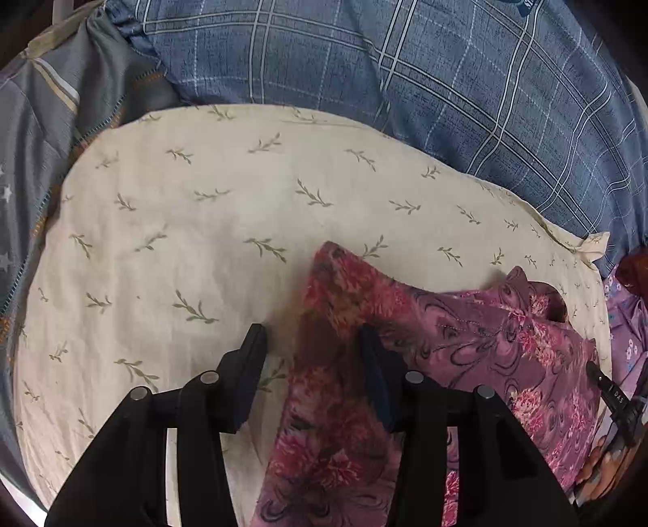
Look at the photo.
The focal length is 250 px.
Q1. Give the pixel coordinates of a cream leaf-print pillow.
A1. [202, 227]

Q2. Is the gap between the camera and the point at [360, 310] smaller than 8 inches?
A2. Yes

